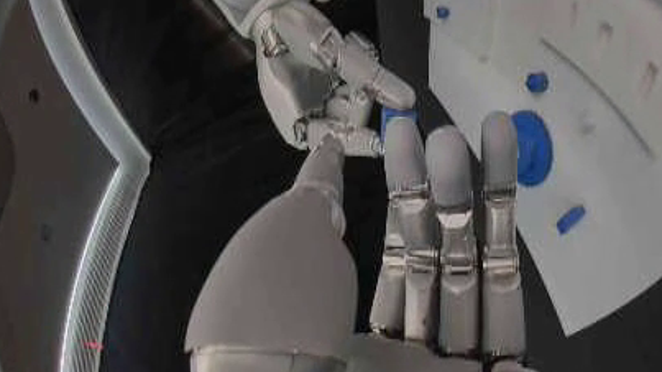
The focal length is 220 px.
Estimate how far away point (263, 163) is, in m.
1.03
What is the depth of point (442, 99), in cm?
34.5
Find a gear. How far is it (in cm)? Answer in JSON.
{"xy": [528, 147], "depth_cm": 17.0}
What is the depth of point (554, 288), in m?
0.18
